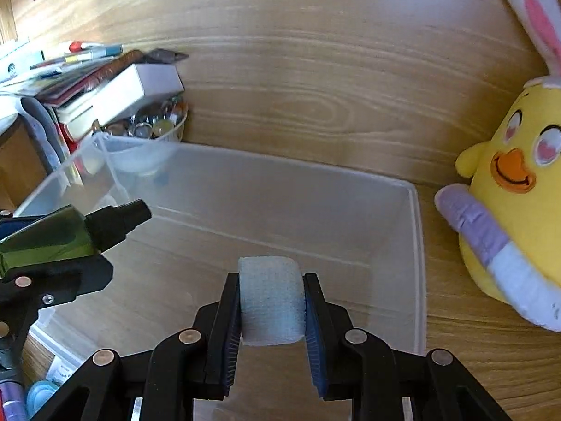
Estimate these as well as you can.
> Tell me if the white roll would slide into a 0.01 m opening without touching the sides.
No
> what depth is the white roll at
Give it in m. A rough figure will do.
0.11 m
